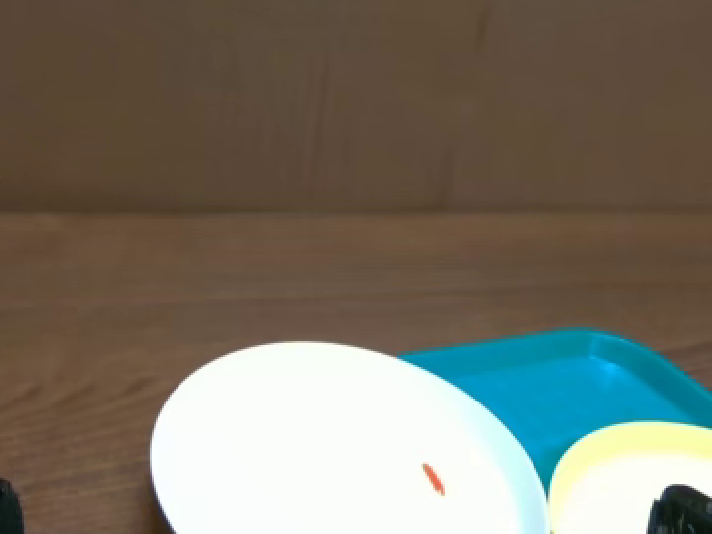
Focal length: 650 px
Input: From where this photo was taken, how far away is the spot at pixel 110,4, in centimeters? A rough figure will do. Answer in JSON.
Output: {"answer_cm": 51}
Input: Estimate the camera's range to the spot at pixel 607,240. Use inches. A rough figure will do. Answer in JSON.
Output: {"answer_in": 26}
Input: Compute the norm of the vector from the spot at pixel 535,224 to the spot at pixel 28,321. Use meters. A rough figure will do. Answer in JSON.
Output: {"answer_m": 0.49}
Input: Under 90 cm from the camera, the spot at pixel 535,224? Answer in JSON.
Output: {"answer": true}
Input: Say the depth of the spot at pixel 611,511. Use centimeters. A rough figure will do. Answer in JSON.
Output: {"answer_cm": 32}
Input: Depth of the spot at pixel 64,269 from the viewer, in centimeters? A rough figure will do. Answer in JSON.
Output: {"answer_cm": 48}
